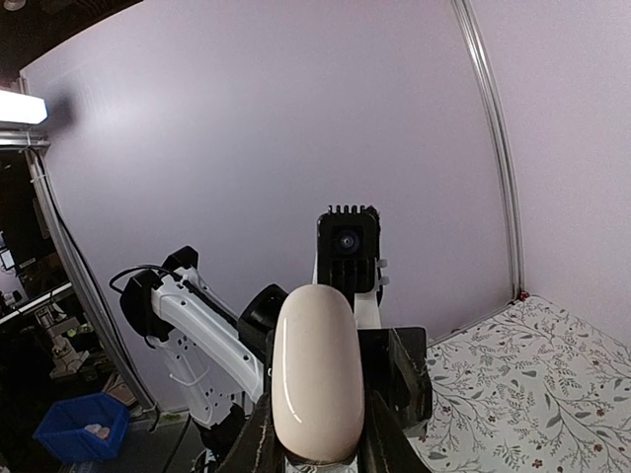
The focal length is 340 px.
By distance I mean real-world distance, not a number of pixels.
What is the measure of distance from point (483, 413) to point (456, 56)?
29.56 inches

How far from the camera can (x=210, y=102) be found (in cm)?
60.2

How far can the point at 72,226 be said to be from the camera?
1.988 ft

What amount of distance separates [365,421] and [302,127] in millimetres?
627

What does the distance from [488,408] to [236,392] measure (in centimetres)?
44.8

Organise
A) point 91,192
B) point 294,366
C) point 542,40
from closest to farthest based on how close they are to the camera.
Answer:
point 294,366, point 542,40, point 91,192

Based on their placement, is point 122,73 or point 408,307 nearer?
point 122,73

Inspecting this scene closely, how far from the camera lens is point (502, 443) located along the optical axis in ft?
1.370

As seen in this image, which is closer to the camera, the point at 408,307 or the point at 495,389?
the point at 495,389

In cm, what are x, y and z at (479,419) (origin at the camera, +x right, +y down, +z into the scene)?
(28.9, 32.3, 48.5)

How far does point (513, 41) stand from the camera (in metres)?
0.544

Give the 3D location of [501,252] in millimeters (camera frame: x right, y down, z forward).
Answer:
(487, 42, 791)

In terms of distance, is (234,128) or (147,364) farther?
(147,364)

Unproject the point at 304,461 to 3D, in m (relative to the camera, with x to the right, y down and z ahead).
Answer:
(-0.002, 0.049, 0.062)

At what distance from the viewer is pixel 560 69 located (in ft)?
1.517

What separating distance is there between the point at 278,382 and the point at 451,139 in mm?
747

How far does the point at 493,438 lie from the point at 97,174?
896 mm

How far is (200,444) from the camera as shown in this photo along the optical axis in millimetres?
604

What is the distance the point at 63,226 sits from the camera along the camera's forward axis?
1.963 ft

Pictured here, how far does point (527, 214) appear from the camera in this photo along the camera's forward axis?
2.347 feet

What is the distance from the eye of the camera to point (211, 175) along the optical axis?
0.636 m

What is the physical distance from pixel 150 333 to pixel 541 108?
2.629 feet

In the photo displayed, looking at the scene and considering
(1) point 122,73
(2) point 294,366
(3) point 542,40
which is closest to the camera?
(2) point 294,366
